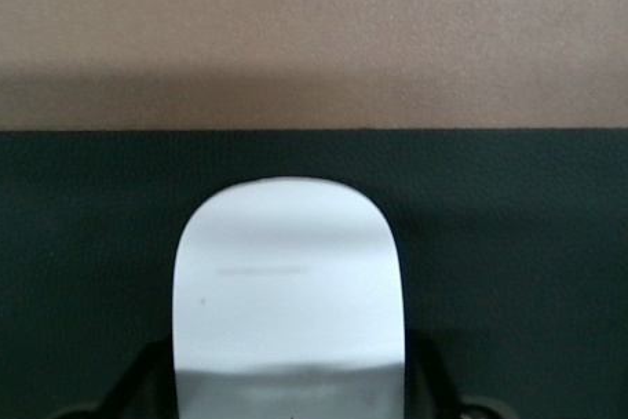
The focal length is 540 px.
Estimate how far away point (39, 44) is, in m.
0.14
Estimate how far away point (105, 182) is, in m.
0.14
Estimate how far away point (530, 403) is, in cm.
16.3
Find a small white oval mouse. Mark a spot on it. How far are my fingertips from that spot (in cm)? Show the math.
Where the fingertips would meet: pixel (293, 360), depth: about 16.4 cm
Small white oval mouse: pixel (289, 319), depth: about 13.4 cm
Forward = object depth - fingertip depth = 13.4 - 16.4 = -3.0 cm
Right of the fingertips: about 0.1 cm
Down from the fingertips: about -2.2 cm
Straight-line distance = sqrt(forward^2 + right^2 + down^2) = sqrt((-3.0)^2 + 0.1^2 + (-2.2)^2) = 3.7 cm
